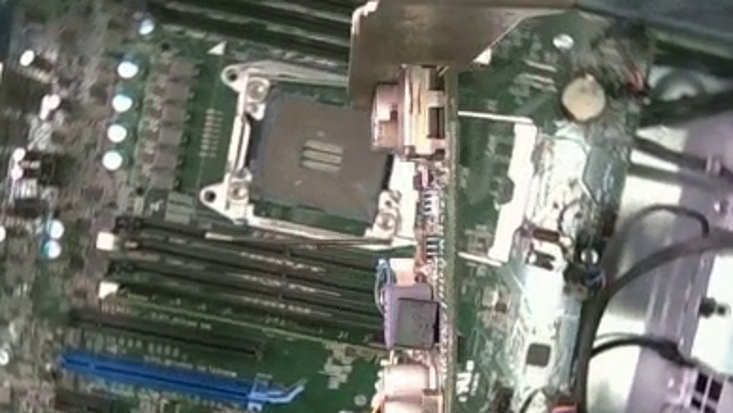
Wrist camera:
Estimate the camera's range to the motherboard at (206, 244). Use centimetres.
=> ~34.5 centimeters.
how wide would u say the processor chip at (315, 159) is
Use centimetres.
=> ~6.0 centimeters.
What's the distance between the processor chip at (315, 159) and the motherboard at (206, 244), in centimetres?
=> ~6.4 centimeters.
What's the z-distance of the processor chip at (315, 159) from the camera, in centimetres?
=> ~34.2 centimeters.
